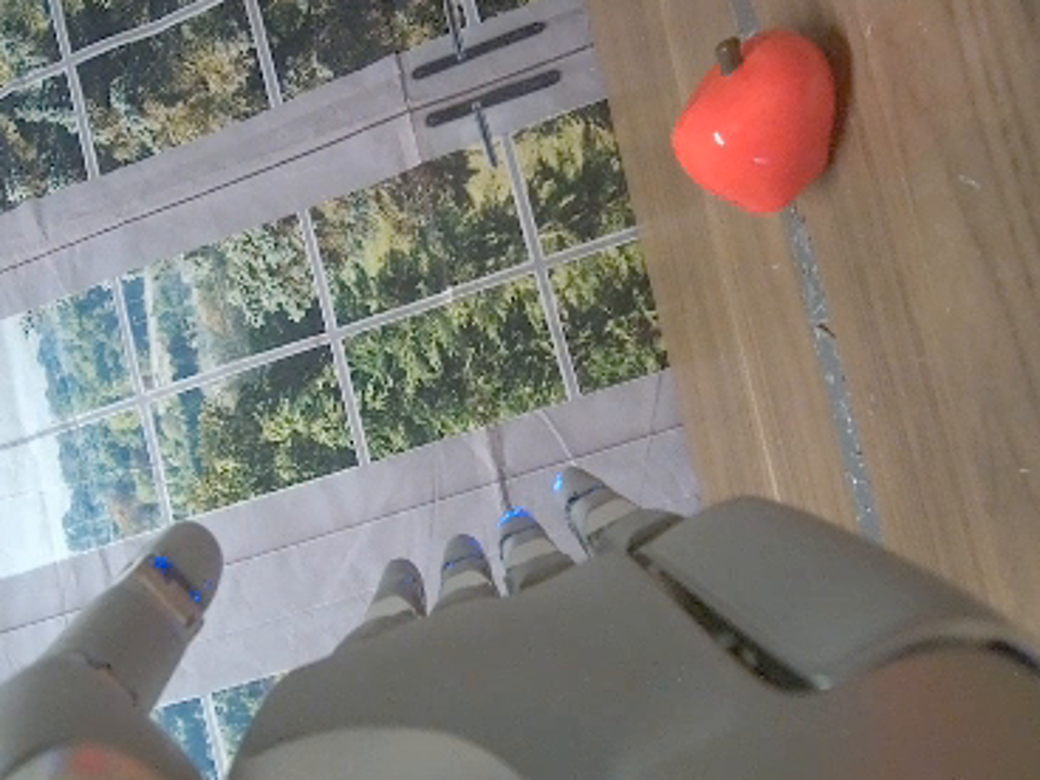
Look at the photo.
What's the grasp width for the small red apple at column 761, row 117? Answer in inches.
approximately 2.3 inches
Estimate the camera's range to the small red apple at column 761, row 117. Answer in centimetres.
approximately 23.9 centimetres
